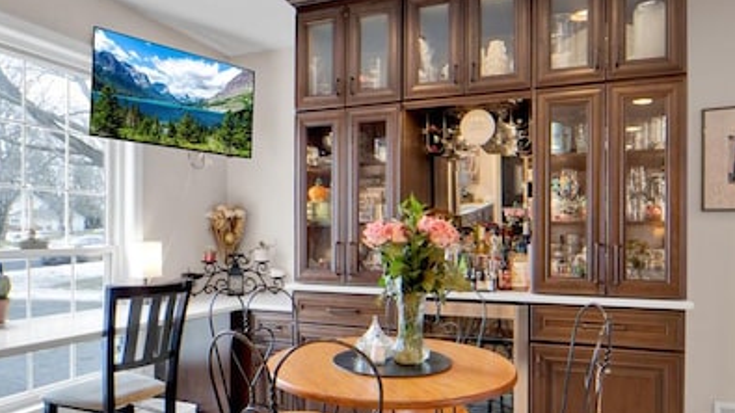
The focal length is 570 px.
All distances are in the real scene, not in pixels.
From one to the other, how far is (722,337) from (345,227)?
2.21 meters

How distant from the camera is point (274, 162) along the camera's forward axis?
4.24 meters

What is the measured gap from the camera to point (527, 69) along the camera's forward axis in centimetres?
296

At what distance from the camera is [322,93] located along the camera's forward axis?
3476mm

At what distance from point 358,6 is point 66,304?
240 centimetres

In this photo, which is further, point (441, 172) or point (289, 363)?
point (441, 172)

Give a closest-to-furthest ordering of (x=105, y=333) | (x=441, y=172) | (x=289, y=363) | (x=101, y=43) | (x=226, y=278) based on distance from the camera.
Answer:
(x=289, y=363)
(x=105, y=333)
(x=101, y=43)
(x=441, y=172)
(x=226, y=278)

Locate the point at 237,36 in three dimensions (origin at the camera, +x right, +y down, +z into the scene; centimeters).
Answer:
(-92, -119, 405)

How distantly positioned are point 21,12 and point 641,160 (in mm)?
3190

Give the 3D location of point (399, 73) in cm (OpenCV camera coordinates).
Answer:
(18, -75, 325)

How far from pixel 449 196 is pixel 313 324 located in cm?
113

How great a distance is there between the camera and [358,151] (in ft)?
11.0

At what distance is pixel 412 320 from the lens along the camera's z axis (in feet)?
6.49

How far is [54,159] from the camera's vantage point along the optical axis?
3.16 metres

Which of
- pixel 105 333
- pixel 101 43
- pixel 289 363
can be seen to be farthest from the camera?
pixel 101 43

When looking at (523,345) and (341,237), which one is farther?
(341,237)

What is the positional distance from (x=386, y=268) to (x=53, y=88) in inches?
91.3

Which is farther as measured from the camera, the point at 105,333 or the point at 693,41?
the point at 693,41

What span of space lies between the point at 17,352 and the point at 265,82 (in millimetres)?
2690

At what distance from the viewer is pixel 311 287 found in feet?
11.1

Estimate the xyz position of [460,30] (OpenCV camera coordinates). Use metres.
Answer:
(0.51, -0.95, 3.13)

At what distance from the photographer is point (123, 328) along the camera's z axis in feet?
8.41

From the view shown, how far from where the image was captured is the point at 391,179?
3250mm
